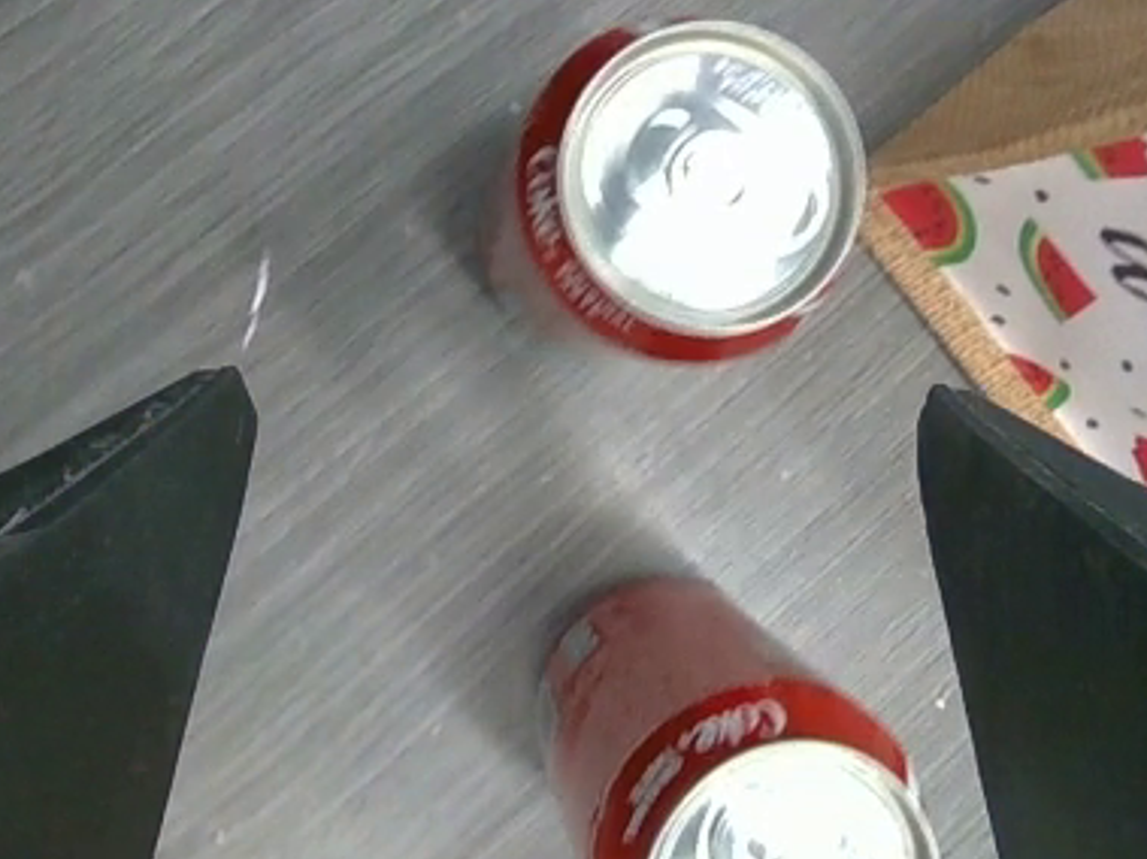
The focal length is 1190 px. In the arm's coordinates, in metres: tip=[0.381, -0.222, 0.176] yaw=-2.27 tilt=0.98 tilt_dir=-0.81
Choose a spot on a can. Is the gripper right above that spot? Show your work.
Can: at (709, 179)
Where the gripper would land: (489, 388)
Offset right in the picture ≈ 0.029 m
Offset up in the picture ≈ 0.036 m
Picture right, in the arm's axes = (cos(yaw), sin(yaw)) = (cos(-2.27), sin(-2.27)) = (-0.644, -0.765)
Picture up, in the arm's axes = (-sin(yaw), cos(yaw)) = (0.765, -0.644)
Move = offset right × picture right + offset up × picture up = 0.029 × (-0.644, -0.765) + 0.036 × (0.765, -0.644) = (0.009, -0.045) m
Goal = tip + move = (0.381, -0.222) + (0.009, -0.045) = (0.390, -0.267) m
Distance to move = √(0.009² + (-0.045)²) = 0.046 m
Lined up (within 0.02 m)? 0.046 ≥ 0.02, so no
